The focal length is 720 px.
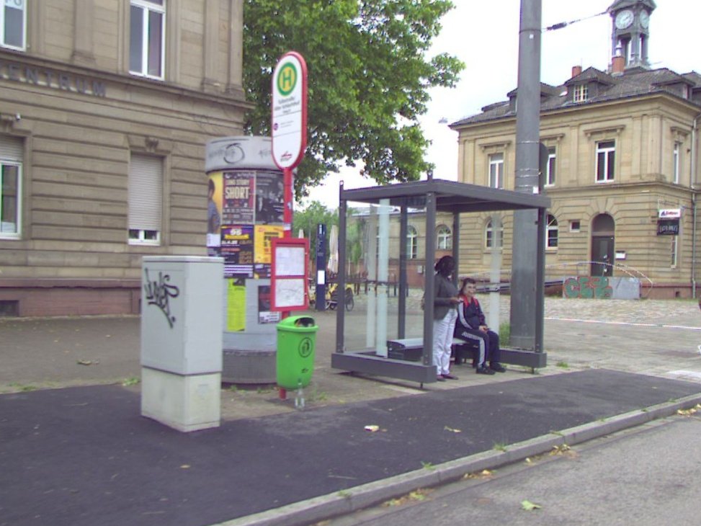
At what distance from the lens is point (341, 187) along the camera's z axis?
9750mm

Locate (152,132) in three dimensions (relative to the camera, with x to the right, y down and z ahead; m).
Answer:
(-4.70, -2.96, 16.53)

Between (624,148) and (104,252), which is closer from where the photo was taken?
(104,252)

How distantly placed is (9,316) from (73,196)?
9.38 ft

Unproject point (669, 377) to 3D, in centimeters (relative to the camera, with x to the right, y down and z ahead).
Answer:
(452, 158, 1090)

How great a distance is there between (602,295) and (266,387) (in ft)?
110

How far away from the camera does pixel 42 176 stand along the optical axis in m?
14.5

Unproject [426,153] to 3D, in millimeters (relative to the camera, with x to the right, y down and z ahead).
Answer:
(2871, -4100, 28567)

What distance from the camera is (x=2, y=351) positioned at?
9.84 meters

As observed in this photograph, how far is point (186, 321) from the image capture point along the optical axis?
5935 millimetres

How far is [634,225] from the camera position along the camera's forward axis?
3935 cm

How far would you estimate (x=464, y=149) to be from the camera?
153 ft

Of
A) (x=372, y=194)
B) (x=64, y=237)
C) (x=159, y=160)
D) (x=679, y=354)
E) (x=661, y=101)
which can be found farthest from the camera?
(x=661, y=101)

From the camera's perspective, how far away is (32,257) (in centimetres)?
1439

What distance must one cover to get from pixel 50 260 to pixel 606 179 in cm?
3312

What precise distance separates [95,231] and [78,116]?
2.46 meters

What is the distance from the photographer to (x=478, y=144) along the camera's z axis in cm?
4601

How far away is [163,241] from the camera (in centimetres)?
1697

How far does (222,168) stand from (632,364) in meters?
7.59

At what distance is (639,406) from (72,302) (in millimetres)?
11359

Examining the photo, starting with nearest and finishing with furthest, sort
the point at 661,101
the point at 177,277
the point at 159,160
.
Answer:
the point at 177,277, the point at 159,160, the point at 661,101

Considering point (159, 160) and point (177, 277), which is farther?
point (159, 160)

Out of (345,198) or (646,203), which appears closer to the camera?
(345,198)
